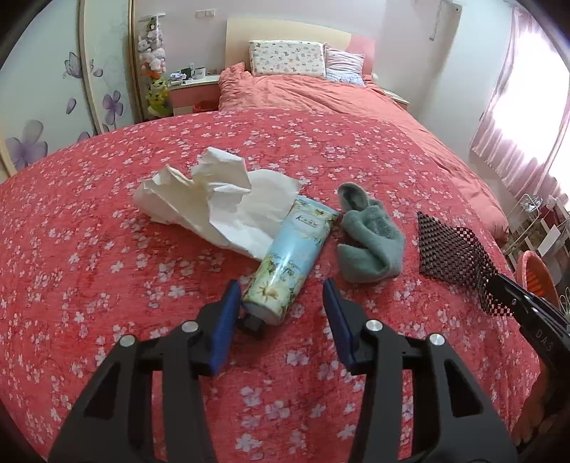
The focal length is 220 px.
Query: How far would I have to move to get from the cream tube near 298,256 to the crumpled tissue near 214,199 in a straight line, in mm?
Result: Looks like 58 millimeters.
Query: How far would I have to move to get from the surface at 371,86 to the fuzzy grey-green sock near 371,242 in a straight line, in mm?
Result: Looks like 2249 millimeters.
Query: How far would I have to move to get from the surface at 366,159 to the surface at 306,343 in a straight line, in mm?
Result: Looks like 226 millimeters.
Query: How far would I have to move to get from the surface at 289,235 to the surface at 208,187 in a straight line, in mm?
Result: Looks like 58 millimeters.
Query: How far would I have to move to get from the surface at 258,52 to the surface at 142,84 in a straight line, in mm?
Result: Looks like 1091 millimeters.
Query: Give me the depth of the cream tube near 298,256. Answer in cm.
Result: Depth: 12.9 centimeters.
